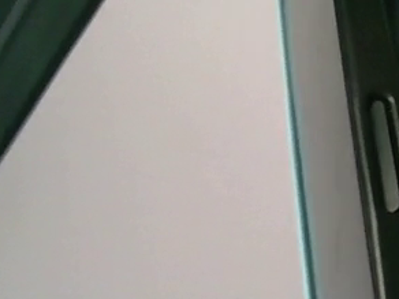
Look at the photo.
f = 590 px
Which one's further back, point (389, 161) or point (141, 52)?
point (141, 52)
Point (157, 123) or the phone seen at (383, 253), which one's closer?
the phone seen at (383, 253)
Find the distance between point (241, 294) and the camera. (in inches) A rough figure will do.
about 20 inches
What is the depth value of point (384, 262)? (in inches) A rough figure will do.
about 3 inches
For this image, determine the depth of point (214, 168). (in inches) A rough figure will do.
about 21 inches
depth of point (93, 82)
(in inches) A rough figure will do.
about 24 inches
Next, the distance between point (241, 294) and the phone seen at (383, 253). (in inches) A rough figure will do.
about 17 inches
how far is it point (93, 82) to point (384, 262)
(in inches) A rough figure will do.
about 22 inches
